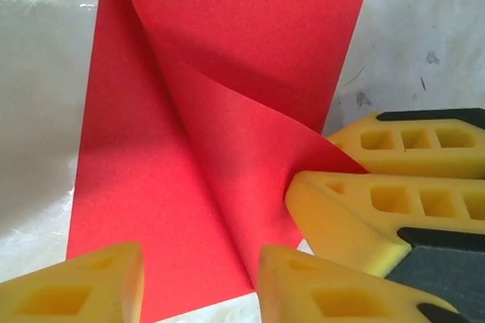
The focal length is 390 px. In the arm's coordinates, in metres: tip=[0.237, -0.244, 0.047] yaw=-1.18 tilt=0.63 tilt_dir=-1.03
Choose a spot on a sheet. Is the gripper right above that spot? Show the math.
Sheet: pixel (225, 26)
Spot straight below the gripper: (135, 196)
Offset right in the picture ≈ 0.032 m
Offset up in the picture ≈ 0.049 m
Picture right, in the arm's axes = (cos(yaw), sin(yaw)) = (cos(-1.18), sin(-1.18)) = (0.381, -0.925)
Picture up, in the arm's axes = (-sin(yaw), cos(yaw)) = (0.925, 0.381)
Move = offset right × picture right + offset up × picture up = 0.032 × (0.381, -0.925) + 0.049 × (0.925, 0.381) = (0.058, -0.011) m
New position = tip + move = (0.237, -0.244) + (0.058, -0.011) = (0.295, -0.255) m
Length of the move = √(0.058² + (-0.011)²) = 0.059 m
Lined up (within 0.02 m)? 0.059 ≥ 0.02, so no
